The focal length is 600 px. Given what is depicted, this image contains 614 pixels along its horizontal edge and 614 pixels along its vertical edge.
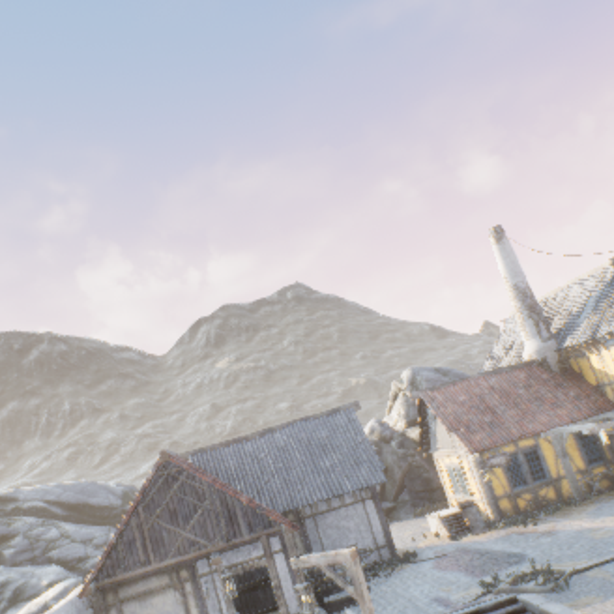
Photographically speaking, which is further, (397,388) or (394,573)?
(397,388)

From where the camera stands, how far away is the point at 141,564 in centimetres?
1604

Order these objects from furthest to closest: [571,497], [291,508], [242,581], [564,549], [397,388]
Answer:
[397,388]
[571,497]
[291,508]
[242,581]
[564,549]

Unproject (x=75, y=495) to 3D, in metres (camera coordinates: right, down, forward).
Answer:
(-14.40, 11.82, 35.19)

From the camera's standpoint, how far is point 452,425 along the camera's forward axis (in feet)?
82.5

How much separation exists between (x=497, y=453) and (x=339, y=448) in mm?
6276

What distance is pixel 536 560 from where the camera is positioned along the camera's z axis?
60.1ft

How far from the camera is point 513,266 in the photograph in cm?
2894

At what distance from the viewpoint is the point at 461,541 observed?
75.5 ft

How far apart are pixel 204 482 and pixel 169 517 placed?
140 centimetres

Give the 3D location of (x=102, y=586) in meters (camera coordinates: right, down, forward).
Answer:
(-5.78, 7.90, 15.91)

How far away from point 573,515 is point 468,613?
29.2 feet

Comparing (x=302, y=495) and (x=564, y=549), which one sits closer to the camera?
(x=564, y=549)

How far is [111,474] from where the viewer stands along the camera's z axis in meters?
74.1

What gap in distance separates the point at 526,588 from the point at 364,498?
8150mm

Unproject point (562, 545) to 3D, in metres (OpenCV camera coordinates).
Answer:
(7.70, 7.46, 19.14)

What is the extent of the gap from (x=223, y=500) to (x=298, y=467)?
657cm

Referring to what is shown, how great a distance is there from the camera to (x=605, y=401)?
84.6ft

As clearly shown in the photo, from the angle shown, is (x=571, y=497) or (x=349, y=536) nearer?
(x=349, y=536)

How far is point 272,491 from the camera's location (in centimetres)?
2224

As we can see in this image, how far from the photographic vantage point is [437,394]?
87.9 feet

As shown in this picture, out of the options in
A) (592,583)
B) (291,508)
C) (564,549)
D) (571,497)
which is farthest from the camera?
(571,497)

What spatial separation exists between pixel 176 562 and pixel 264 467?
7345 mm
